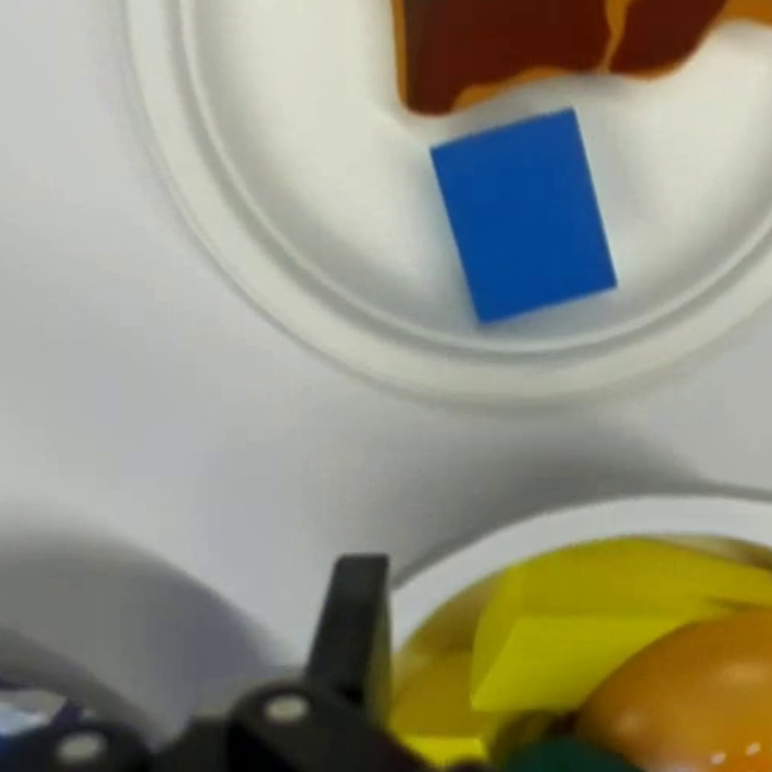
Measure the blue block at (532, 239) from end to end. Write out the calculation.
Real size ≈ 3.9 cm
Edges: (501, 127), (551, 305)
Apparent size = √((551 − 501)² + (305 − 127)²) = 185 px
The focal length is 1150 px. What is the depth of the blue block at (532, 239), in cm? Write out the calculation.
Depth = focal length × real size / apparent size = 1150 × 3.9 / 185 = 24.2 cm
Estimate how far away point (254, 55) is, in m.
0.240
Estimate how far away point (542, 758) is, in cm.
24.4
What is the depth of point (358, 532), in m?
0.287
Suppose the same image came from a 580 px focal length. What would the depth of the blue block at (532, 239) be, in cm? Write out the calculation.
Depth = focal length × real size / apparent size = 580 × 3.9 / 185 = 12.2 cm
